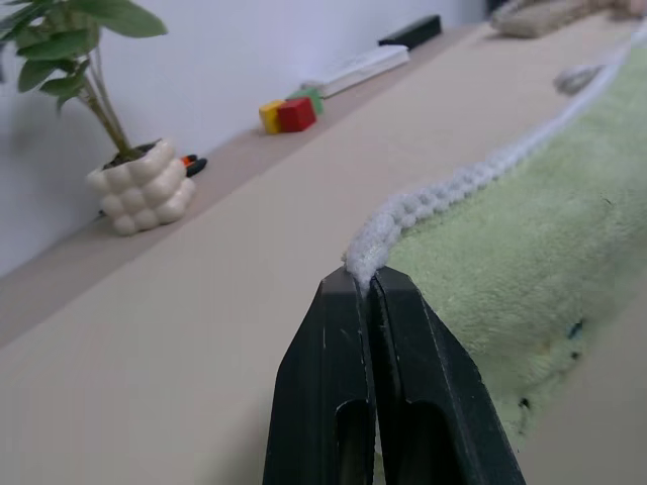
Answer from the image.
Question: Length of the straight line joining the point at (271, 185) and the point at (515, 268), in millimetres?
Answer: roughly 374 millimeters

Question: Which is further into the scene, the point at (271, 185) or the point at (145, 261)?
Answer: the point at (271, 185)

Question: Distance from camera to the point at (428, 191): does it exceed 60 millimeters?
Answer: yes

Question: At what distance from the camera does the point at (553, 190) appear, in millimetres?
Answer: roughly 127 millimeters

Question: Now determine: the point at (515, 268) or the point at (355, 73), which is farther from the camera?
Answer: the point at (355, 73)

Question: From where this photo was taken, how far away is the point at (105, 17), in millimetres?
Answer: roughly 369 millimeters

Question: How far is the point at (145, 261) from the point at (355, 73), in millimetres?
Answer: roughly 511 millimeters

